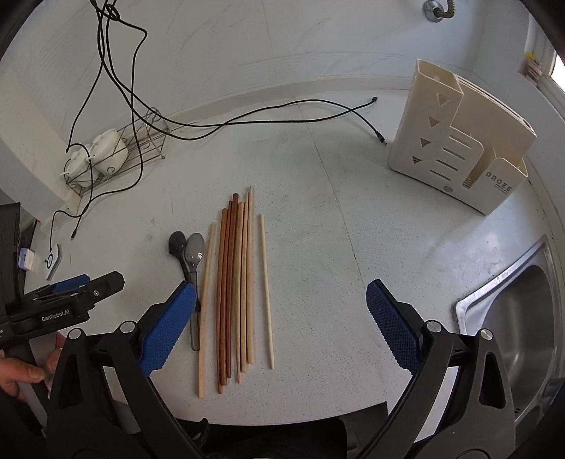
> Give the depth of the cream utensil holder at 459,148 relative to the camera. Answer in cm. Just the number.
20
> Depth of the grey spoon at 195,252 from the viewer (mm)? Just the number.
283
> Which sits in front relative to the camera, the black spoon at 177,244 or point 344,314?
point 344,314
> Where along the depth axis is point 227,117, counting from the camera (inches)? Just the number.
17
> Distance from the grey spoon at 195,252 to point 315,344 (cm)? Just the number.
20
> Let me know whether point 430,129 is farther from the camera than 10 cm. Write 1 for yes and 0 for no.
1
